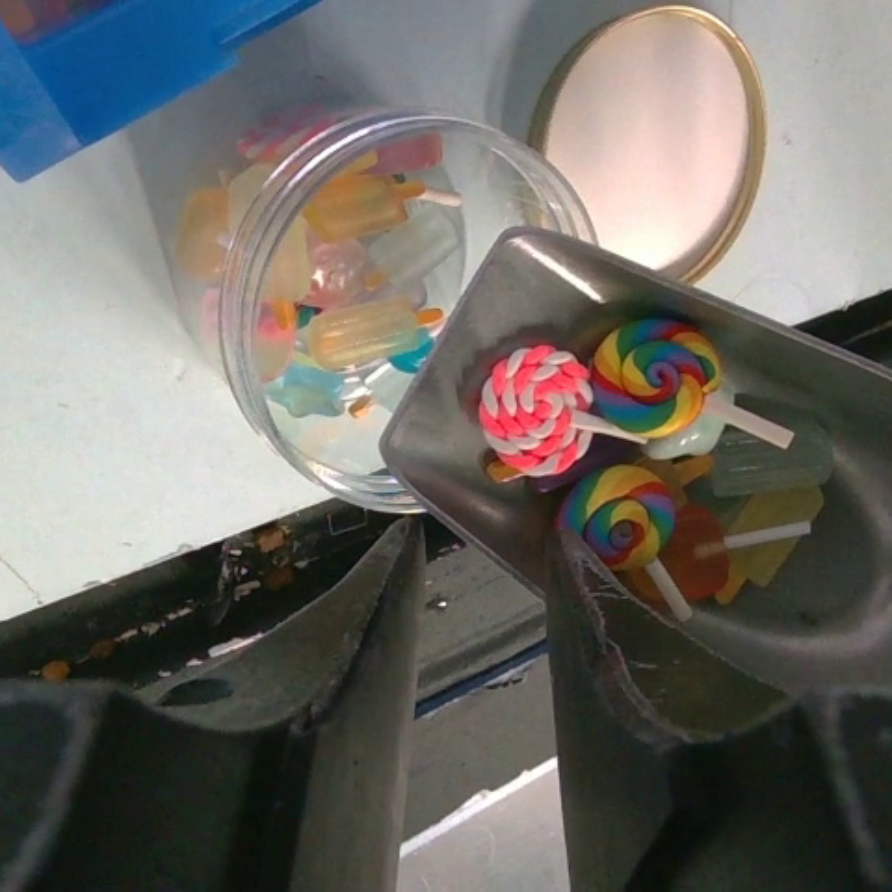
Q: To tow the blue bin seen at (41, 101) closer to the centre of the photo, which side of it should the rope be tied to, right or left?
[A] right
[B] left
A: [A]
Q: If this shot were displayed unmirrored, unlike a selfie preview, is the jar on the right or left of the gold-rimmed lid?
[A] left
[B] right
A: [A]
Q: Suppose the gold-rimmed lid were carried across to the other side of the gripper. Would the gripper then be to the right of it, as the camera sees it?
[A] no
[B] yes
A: [B]
